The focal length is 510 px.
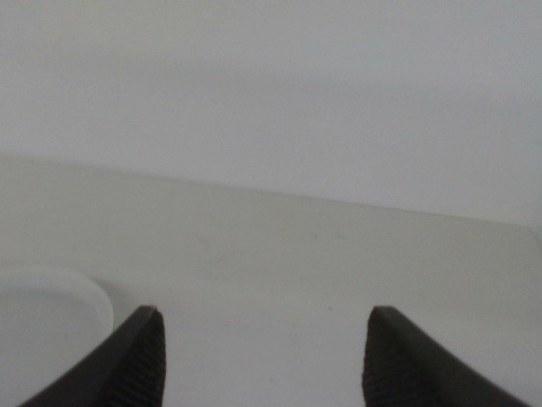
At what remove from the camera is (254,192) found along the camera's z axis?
69.2cm

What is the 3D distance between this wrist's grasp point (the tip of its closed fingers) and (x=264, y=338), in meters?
0.357

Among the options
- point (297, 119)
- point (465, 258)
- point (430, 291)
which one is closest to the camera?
point (430, 291)

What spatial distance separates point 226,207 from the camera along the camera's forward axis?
65.5 centimetres

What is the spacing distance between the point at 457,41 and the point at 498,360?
1.076ft

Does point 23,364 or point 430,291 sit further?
point 430,291

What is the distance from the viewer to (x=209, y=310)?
49.0cm

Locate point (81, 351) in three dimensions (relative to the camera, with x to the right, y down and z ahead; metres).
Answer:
(-0.161, 0.125, 0.429)

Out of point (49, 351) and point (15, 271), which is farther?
point (15, 271)

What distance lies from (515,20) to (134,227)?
0.470m

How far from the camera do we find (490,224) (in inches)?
25.94

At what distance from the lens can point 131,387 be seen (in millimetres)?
84

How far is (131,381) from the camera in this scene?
0.084 metres

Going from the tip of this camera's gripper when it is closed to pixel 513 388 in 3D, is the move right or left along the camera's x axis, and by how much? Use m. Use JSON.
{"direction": "right", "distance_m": 0.199}

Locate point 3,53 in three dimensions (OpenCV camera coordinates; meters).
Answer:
(-0.362, -0.203, 0.677)

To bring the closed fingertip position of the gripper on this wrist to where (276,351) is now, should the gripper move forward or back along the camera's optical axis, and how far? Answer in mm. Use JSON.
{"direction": "forward", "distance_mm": 332}

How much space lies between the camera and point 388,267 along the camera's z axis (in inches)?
22.47

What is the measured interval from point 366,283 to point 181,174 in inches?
12.02

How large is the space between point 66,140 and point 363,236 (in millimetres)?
435

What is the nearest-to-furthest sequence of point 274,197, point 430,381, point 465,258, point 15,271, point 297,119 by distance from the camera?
point 430,381 < point 15,271 < point 465,258 < point 297,119 < point 274,197

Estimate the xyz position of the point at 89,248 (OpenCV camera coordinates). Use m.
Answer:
(-0.200, 0.049, 0.554)

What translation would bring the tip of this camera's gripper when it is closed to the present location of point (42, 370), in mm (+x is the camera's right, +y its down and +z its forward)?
(-186, 104, 290)

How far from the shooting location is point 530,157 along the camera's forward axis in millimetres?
614

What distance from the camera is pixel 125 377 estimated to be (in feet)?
0.272

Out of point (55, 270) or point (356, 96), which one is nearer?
point (55, 270)

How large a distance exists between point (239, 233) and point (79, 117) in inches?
11.48

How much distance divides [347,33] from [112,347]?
1.799 feet
